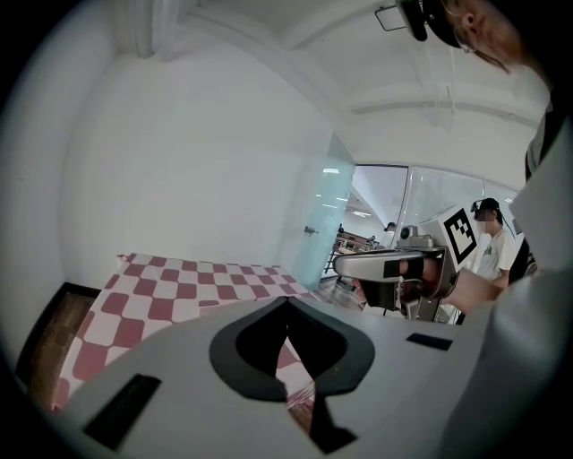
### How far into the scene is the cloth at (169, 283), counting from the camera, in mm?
Approximately 358 mm.

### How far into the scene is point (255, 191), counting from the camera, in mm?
Approximately 1250 mm.

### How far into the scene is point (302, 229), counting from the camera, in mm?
Approximately 1727 mm.

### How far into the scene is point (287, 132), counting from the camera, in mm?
Approximately 1264 mm.

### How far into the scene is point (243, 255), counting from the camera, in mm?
Approximately 1342 mm.

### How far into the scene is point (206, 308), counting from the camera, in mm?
Approximately 289 mm.

